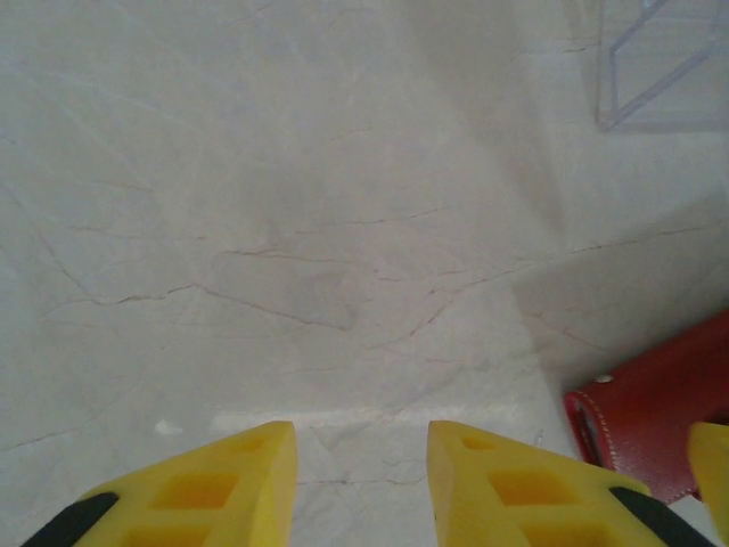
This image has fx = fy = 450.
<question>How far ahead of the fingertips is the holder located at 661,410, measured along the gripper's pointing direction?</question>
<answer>7.0 cm.</answer>
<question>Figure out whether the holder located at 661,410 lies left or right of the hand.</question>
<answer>Right.</answer>
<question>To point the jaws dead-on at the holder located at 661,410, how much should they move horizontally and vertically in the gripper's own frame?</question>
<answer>12.3 cm right, 5.7 cm down.</answer>
